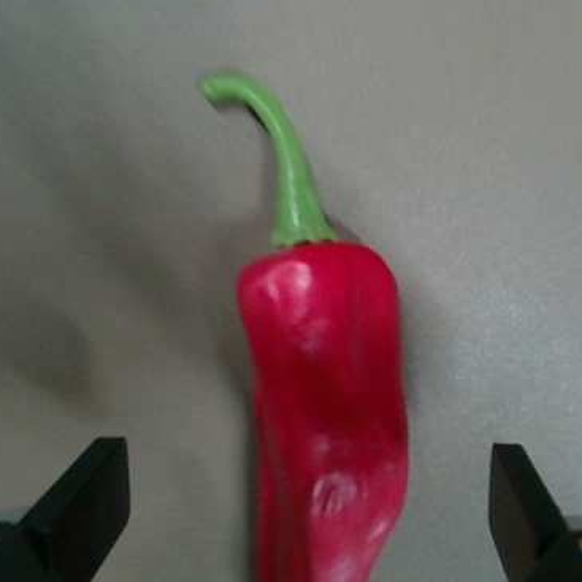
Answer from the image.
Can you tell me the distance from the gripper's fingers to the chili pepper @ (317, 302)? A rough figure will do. about 5 cm
